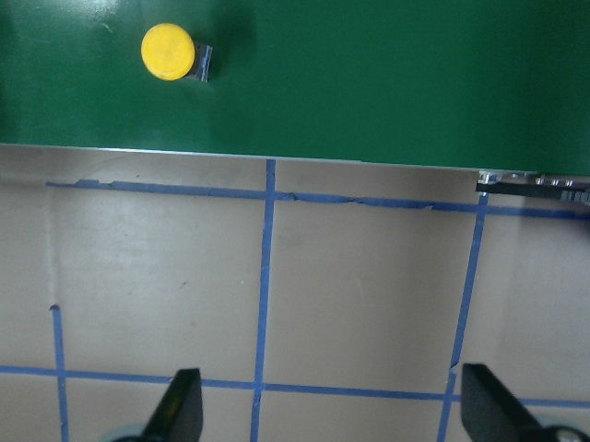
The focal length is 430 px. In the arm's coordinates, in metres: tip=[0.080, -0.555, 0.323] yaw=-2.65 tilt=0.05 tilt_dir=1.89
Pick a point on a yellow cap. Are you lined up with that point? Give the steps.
Yellow cap: pixel (169, 51)
Going straight down, the gripper lands at: (310, 225)
Gap right in the picture ≈ -0.110 m
Gap up in the picture ≈ 0.162 m
Picture right, in the arm's axes = (cos(yaw), sin(yaw)) = (cos(-2.65), sin(-2.65)) = (-0.882, -0.472)
Picture up, in the arm's axes = (-sin(yaw), cos(yaw)) = (0.472, -0.882)
Move = gap right × picture right + gap up × picture up = -0.110 × (-0.882, -0.472) + 0.162 × (0.472, -0.882) = (0.173, -0.091) m
New position = tip + move = (0.080, -0.555) + (0.173, -0.091) = (0.253, -0.646) m
Distance to move = √(0.173² + (-0.091)²) = 0.195 m
Lined up (within 0.02 m)? 0.195 ≥ 0.02, so no
